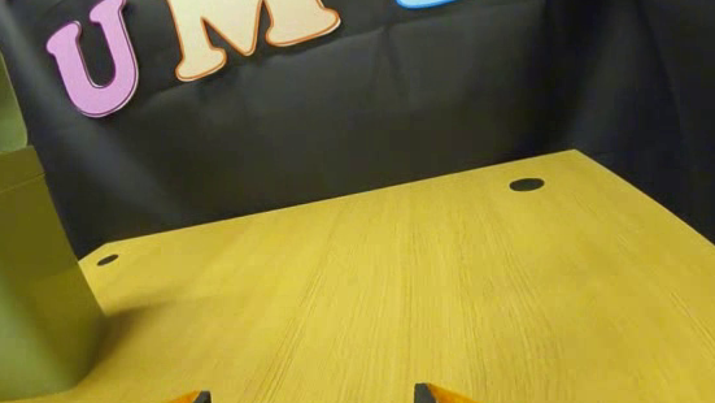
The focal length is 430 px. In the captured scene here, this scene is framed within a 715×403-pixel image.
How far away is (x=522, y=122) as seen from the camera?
75.8 cm

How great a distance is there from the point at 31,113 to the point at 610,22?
4.728 feet

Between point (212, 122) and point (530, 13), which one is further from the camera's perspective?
point (212, 122)

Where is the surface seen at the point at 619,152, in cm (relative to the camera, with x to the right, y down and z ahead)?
(53.5, -12.5, 74.7)

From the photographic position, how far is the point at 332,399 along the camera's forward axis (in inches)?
10.93

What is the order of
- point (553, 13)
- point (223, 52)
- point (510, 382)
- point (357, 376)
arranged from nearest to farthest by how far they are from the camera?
1. point (510, 382)
2. point (357, 376)
3. point (553, 13)
4. point (223, 52)

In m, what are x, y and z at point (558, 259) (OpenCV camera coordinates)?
(0.207, 0.060, 0.400)

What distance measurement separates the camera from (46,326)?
0.325 m

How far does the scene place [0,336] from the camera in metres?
0.296

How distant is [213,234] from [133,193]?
1.013 feet

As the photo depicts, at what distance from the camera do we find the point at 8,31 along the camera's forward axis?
858 millimetres

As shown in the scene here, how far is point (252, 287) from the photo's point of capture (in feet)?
1.681

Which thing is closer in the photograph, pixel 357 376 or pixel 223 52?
pixel 357 376

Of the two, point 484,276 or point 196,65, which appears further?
point 196,65

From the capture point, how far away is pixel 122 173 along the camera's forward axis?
0.935 metres

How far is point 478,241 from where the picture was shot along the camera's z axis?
19.11 inches

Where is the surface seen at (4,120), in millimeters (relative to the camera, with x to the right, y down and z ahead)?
(-449, -138, 407)

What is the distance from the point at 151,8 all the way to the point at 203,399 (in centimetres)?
97.7

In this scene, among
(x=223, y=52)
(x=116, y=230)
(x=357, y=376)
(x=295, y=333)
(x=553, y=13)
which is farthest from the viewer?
(x=116, y=230)

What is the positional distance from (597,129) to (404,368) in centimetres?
69.7

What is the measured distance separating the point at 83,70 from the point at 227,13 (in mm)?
426

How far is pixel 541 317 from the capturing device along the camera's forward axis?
1.039 feet

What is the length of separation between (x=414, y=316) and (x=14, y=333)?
397mm
